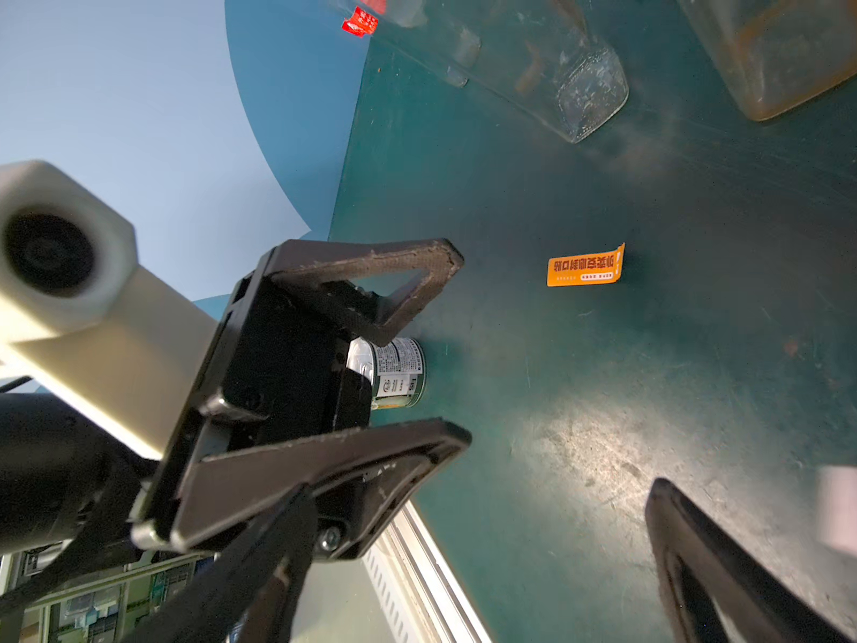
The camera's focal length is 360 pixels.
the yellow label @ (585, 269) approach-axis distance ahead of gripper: 18.1 centimeters
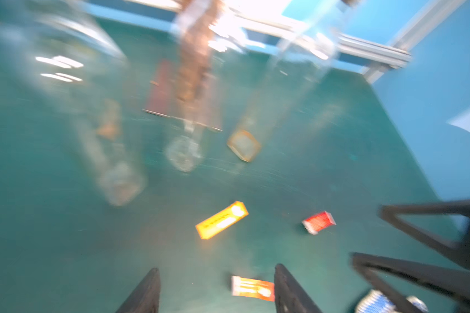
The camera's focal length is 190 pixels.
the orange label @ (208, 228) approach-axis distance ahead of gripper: 14.5 centimeters
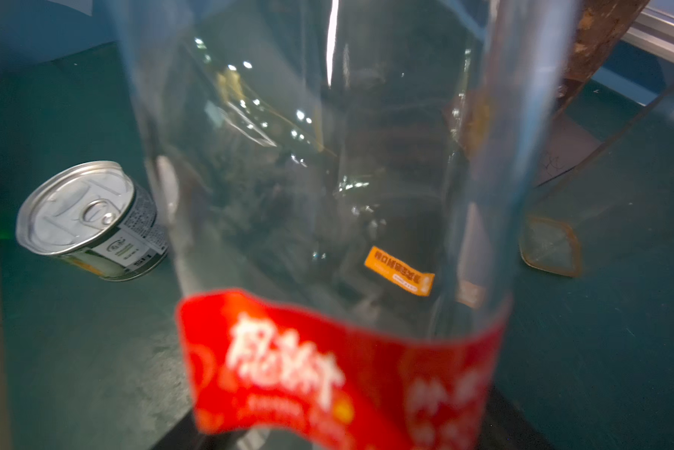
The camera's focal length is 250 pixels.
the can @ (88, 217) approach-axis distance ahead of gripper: 11.1 centimeters
